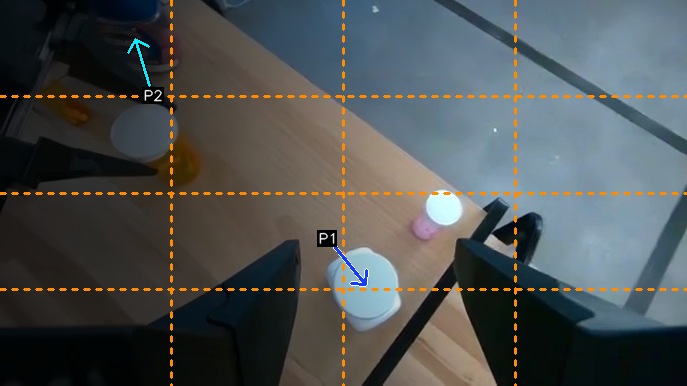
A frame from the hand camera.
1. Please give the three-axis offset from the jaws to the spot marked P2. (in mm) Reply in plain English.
Head 199 millimetres left, 77 millimetres up and 233 millimetres forward.
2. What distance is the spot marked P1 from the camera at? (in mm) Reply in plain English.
Maybe 207 millimetres.
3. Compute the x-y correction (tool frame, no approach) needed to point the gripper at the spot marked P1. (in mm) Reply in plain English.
Just 2 millimetres left and 68 millimetres down.
